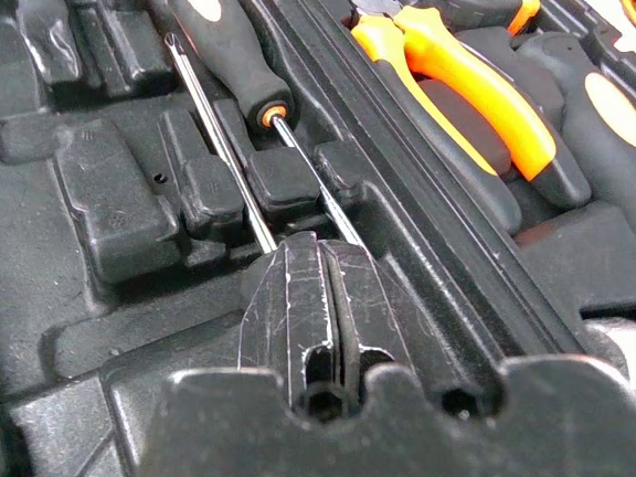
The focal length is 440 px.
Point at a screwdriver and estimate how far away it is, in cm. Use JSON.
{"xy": [218, 27], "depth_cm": 15.2}
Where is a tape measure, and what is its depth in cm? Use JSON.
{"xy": [467, 1], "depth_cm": 18.9}
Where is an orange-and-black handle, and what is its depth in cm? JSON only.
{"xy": [603, 125], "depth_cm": 15.6}
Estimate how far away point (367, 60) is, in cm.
15.1
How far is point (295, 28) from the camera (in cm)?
15.3
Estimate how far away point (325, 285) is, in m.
0.08
